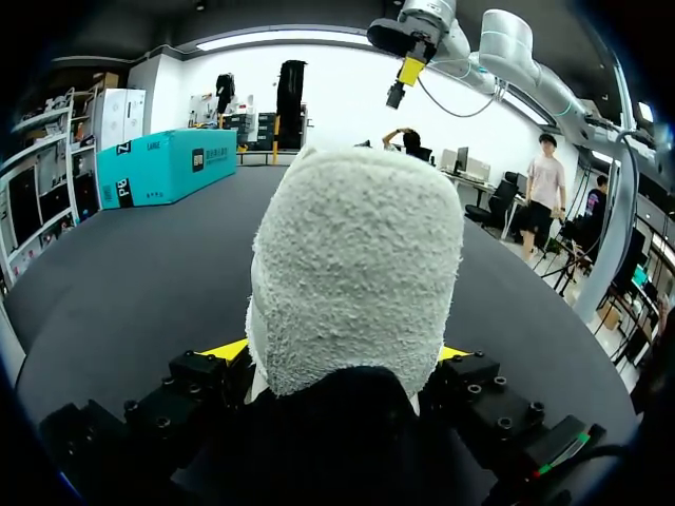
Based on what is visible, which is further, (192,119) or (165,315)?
(192,119)

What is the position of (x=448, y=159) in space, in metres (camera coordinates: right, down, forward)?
(1.758, -1.537, 2.894)

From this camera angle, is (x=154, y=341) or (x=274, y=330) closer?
(x=274, y=330)

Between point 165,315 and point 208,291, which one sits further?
point 208,291

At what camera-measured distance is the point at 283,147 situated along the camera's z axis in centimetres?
234.8

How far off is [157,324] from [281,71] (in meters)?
2.499

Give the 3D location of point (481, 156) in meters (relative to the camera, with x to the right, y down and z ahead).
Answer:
(2.507, -1.756, 2.930)

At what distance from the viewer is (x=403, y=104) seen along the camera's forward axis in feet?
8.341

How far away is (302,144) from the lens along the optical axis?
8.322 feet

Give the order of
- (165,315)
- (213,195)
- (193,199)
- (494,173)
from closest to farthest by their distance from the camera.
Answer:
(165,315), (193,199), (213,195), (494,173)

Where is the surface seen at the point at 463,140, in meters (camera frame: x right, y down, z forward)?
(2.075, -1.914, 2.807)

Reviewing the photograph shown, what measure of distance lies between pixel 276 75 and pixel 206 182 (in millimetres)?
3002

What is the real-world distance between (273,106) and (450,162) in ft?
9.032

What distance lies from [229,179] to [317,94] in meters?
2.724

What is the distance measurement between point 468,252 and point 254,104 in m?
3.343

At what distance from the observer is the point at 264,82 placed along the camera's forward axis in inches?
90.57

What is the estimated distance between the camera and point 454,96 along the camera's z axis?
8.000 ft

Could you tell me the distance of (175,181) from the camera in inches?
14.01

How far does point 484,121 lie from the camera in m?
2.609

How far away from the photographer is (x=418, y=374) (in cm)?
6.0

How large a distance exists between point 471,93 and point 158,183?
4.198m

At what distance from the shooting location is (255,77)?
2241mm

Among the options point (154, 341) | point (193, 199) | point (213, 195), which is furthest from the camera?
point (213, 195)
